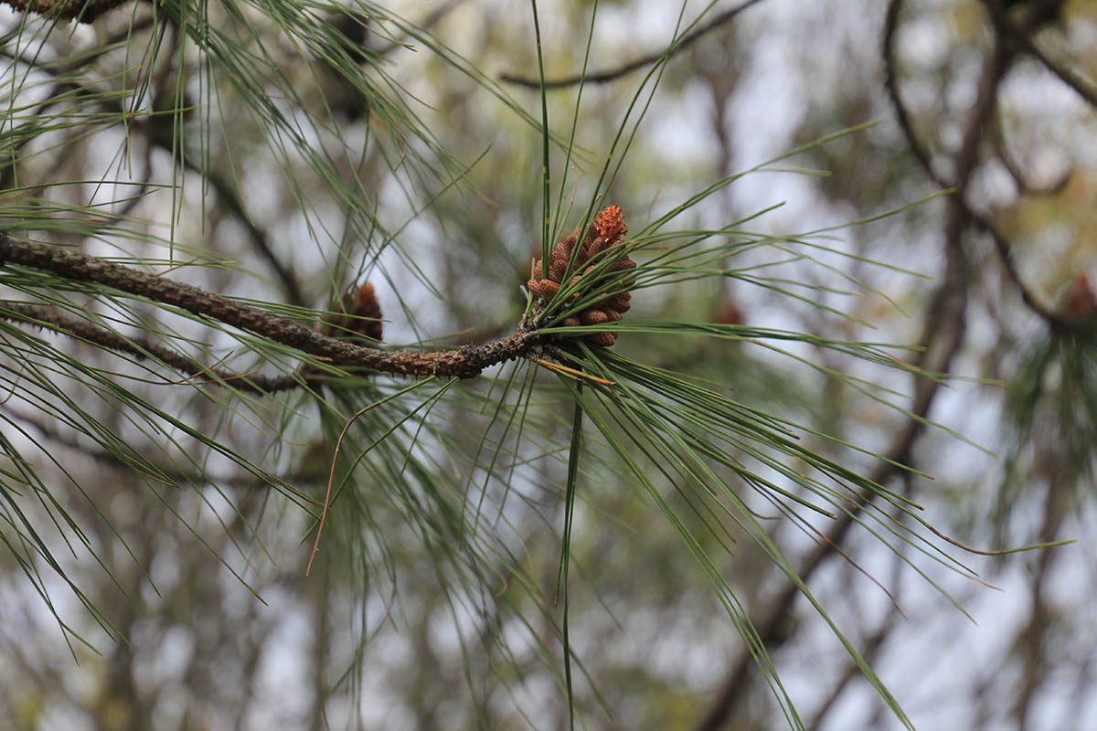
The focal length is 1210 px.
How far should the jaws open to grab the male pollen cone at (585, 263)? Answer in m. 0.028
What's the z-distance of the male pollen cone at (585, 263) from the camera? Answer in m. 0.338
